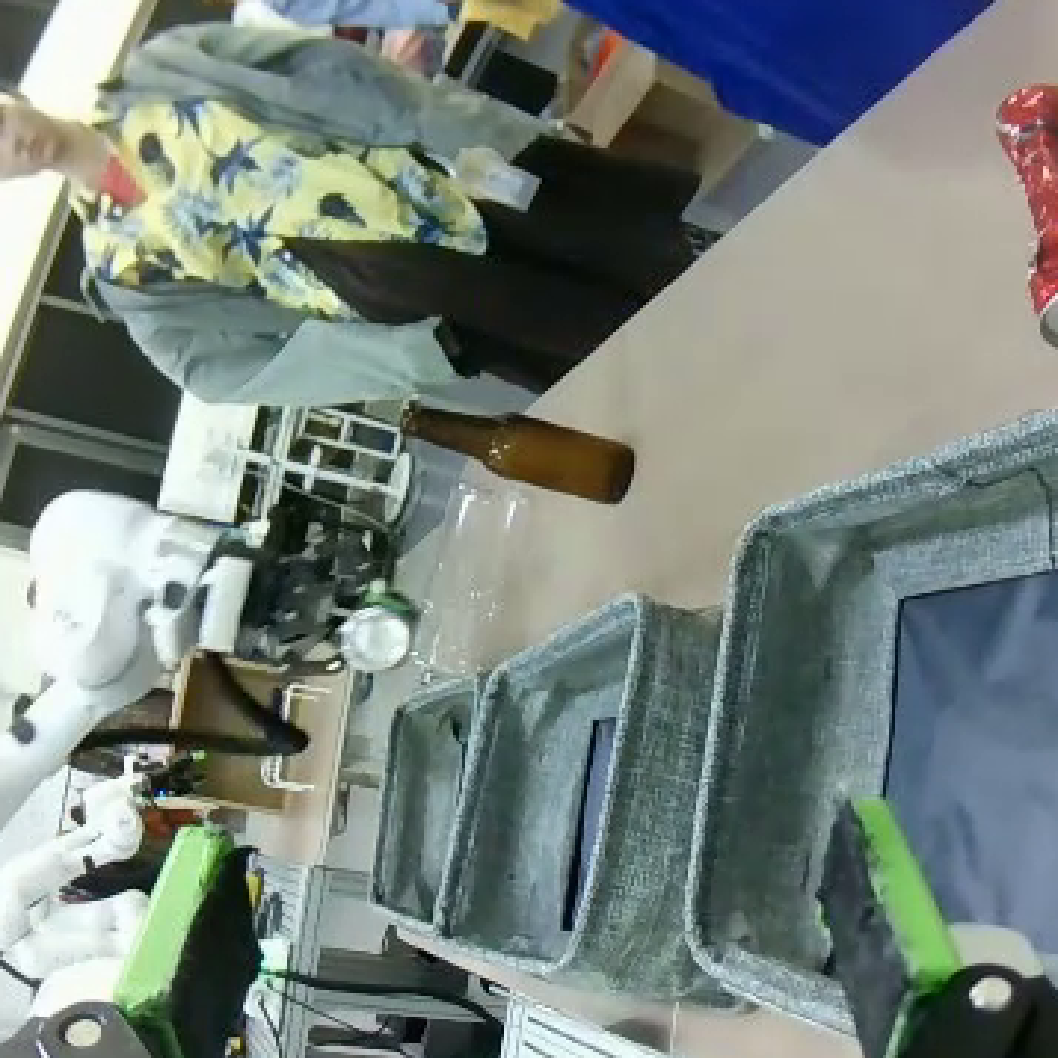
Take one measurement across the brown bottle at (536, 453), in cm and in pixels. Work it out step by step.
Real span ≈ 19.2 cm
Edge pixels: (405, 418), (631, 478)
Apparent span = sqrt((631 - 405)^2 + (478 - 418)^2) = 234 px
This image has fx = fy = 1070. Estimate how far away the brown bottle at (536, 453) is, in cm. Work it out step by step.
Depth = focal length * real span / apparent span = 1070 * 19.2 / 234 = 87.8 cm
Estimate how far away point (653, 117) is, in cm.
253.9
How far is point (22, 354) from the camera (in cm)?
584.0
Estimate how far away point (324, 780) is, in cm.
244.1
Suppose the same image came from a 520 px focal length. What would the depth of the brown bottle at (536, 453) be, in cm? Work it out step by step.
Depth = focal length * real span / apparent span = 520 * 19.2 / 234 = 42.7 cm
